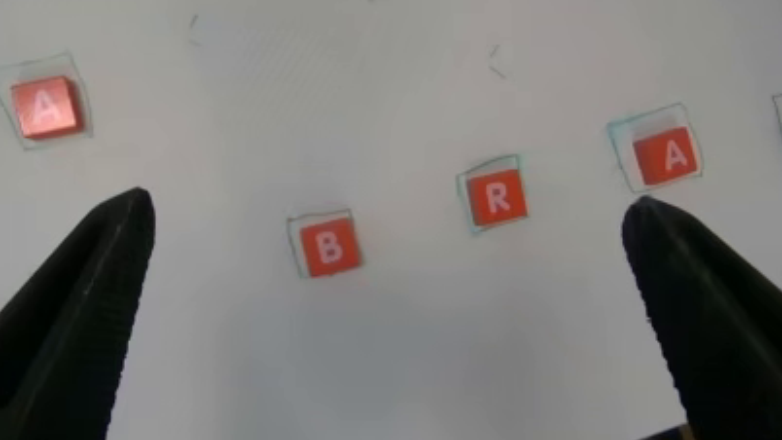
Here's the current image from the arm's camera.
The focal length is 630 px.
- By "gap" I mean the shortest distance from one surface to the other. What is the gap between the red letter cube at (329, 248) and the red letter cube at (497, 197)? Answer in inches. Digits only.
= 3
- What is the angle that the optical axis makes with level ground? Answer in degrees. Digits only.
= 77
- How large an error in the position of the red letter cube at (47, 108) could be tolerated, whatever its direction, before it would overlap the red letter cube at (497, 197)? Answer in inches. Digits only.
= 9
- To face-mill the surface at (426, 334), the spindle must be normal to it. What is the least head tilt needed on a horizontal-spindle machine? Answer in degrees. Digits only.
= 90
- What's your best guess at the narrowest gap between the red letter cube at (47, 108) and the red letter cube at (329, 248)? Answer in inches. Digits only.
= 5
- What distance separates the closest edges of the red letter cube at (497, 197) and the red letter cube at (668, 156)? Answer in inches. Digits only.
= 3
